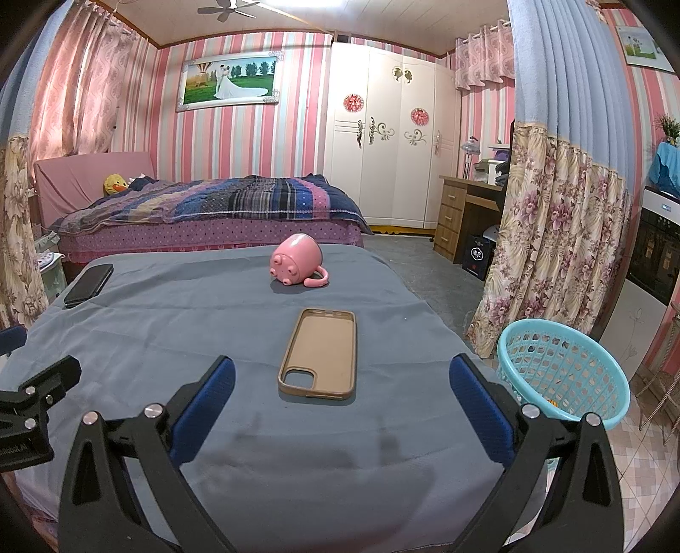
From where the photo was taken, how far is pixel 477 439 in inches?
7.22

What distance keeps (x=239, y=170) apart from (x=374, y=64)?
6.617ft

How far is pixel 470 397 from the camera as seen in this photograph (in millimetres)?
85

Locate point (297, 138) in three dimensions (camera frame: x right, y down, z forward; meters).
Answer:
(-0.527, -1.713, 2.834)

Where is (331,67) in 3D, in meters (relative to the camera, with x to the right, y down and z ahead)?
(-0.091, -2.166, 2.033)

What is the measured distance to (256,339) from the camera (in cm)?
30.1

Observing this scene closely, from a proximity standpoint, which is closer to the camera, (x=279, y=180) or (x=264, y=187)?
(x=264, y=187)

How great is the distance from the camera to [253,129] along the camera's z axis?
8.764 ft

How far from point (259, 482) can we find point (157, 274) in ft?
1.329

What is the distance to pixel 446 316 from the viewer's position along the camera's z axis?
134.6 centimetres

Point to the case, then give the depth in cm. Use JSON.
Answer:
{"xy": [321, 355], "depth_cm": 28.5}

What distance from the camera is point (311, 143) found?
2.892 meters

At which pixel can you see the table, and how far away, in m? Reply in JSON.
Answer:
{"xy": [128, 340], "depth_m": 0.252}

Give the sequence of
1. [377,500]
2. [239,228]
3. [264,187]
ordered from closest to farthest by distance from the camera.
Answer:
[377,500] → [239,228] → [264,187]

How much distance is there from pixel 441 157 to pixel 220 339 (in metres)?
3.045

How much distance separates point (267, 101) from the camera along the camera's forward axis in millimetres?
2530

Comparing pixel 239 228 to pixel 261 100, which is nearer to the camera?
pixel 239 228

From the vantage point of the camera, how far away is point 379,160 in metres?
2.542

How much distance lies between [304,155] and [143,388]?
3199 mm
